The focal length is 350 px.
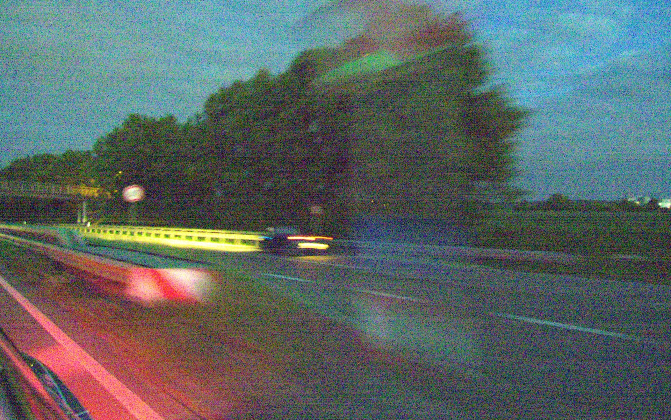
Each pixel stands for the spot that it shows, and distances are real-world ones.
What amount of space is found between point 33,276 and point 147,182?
37.4 m

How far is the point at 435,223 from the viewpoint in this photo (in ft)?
58.9

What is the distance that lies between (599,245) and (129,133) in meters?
49.1

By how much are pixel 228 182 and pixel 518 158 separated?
20532mm

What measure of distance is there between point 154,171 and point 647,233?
4225cm

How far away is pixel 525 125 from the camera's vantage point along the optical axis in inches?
633

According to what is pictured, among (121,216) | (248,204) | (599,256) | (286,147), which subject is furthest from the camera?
(121,216)

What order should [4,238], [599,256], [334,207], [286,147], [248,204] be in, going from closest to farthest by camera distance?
1. [599,256]
2. [4,238]
3. [286,147]
4. [334,207]
5. [248,204]

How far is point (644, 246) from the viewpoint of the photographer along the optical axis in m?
13.8

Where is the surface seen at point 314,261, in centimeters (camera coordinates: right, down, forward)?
(-62, 198, 1355)

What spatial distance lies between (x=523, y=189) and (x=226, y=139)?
22.5 metres

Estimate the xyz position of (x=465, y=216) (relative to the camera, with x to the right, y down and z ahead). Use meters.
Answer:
(7.06, 0.38, 18.20)

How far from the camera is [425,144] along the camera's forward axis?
17.9 m

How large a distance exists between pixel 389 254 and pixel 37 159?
91.0 meters

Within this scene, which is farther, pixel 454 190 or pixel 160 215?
pixel 160 215

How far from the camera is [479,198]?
16.7m

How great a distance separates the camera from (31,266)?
8.56m

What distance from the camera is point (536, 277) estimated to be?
1057 centimetres

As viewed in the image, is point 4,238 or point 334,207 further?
point 334,207

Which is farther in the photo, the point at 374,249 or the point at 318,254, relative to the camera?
the point at 374,249

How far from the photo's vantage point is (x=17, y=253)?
10.8 metres

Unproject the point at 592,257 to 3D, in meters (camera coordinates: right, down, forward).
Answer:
(10.68, 1.92, 14.20)

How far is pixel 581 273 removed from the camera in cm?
1174
